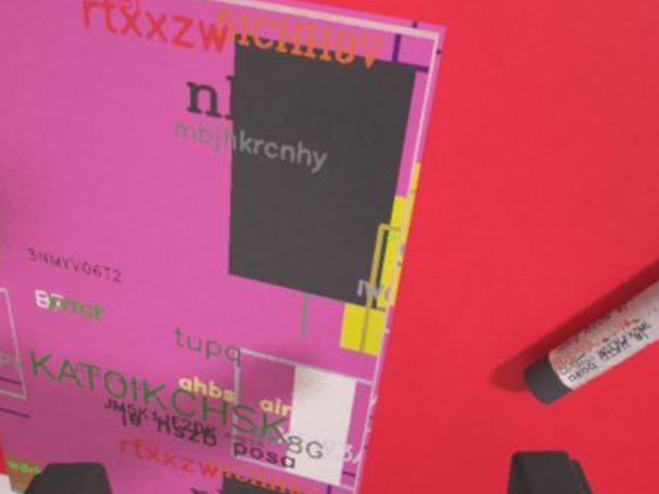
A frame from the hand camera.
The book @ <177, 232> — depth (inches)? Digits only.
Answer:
7.0
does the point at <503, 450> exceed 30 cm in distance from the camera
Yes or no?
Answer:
No.
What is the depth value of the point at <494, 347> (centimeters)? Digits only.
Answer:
20.0
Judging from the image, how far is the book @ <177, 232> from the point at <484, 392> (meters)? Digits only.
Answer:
0.122
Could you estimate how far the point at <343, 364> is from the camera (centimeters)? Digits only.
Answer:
18.3
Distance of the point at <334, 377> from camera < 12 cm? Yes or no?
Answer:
No.
